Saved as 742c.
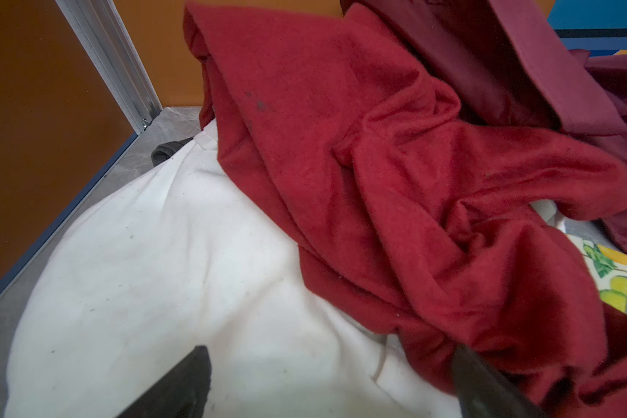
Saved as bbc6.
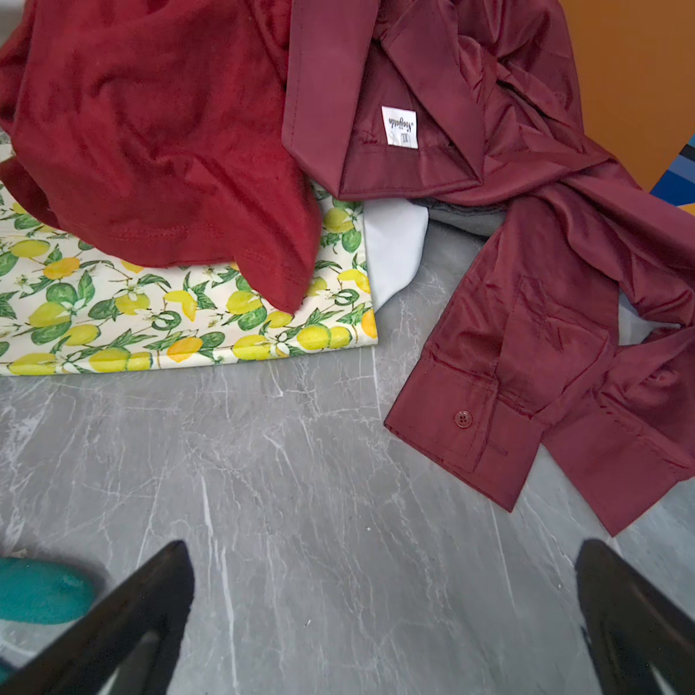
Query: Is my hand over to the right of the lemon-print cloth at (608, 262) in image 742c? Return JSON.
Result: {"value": false}
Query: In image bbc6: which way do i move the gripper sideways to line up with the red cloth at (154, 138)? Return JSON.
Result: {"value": "left"}
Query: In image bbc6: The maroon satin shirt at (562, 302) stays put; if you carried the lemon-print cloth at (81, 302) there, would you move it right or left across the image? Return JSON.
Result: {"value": "right"}
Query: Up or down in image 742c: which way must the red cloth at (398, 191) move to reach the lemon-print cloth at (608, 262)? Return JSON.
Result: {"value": "down"}
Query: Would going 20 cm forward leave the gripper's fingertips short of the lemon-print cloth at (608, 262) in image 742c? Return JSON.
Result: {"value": false}
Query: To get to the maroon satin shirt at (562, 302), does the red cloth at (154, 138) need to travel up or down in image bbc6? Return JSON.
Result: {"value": "down"}
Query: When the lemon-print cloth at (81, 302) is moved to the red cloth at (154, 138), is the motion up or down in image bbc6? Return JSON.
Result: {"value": "up"}
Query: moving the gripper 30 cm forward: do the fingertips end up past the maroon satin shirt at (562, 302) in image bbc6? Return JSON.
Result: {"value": true}
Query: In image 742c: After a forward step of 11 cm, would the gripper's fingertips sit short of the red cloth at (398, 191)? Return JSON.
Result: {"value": false}
